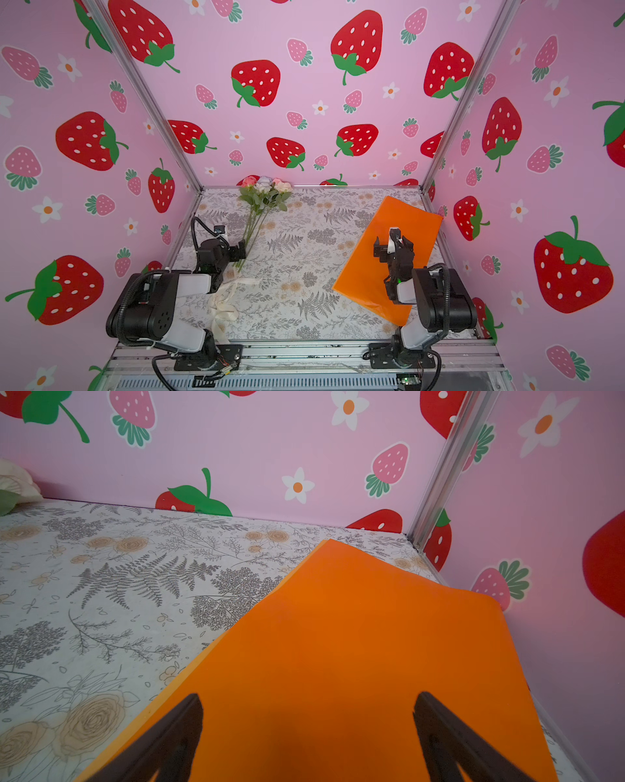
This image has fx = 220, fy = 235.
(1) Does the direction the gripper faces take it within 30 mm of the orange wrapping sheet at <337, 628>? Reply YES or NO.
Solution: NO
(2) what depth is the orange wrapping sheet at <337, 628> at
Solution: 225 mm
